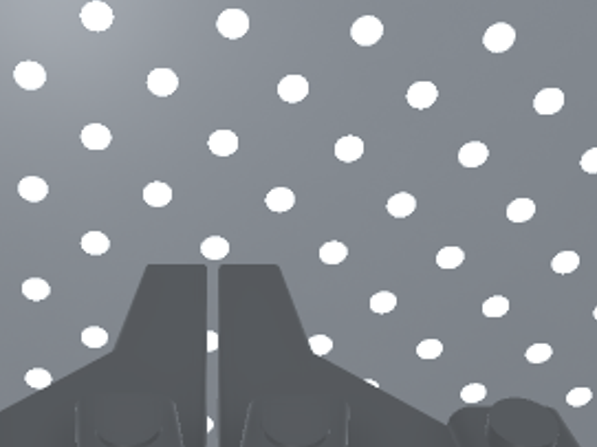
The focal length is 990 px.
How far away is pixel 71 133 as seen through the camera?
8.33 inches

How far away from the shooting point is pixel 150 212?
0.736 ft

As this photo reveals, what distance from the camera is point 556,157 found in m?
0.227

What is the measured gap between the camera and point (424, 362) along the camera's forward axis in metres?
0.256

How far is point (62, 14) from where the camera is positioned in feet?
0.645

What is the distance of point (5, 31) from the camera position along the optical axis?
197 millimetres

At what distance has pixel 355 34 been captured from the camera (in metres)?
0.206

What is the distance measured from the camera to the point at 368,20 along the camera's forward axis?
20.4 cm
